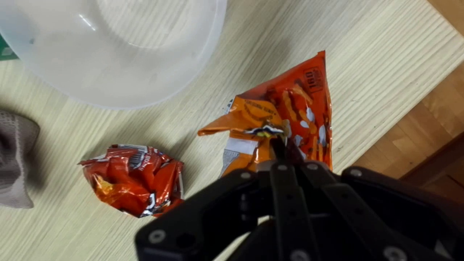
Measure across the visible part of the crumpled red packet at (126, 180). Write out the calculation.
Real size ≈ 10.9 cm
Opposite edges: (87, 180), (182, 181)
Size in pixels = √((182 - 87)² + (181 - 180)²) = 95 px
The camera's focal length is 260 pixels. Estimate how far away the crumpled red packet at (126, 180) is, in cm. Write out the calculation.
Depth = focal length × real size / size in pixels = 260 × 10.9 / 95 = 29.8 cm
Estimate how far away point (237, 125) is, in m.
0.161
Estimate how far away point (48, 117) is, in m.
0.346
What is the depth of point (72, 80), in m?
0.252
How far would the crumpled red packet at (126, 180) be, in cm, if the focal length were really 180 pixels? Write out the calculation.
Depth = focal length × real size / size in pixels = 180 × 10.9 / 95 = 20.7 cm
